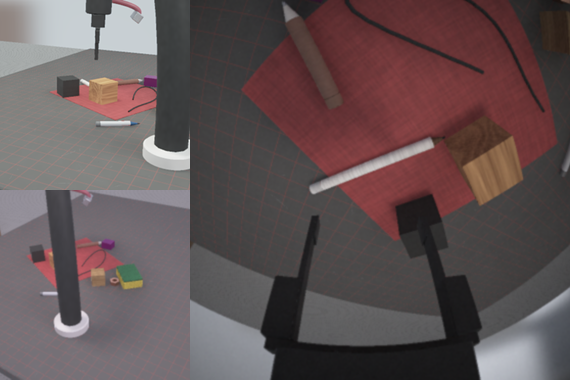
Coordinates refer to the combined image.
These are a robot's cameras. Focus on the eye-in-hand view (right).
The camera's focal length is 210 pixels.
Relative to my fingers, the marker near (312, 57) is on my left.
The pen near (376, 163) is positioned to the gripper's right.
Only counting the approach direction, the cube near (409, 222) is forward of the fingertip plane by 57 mm.
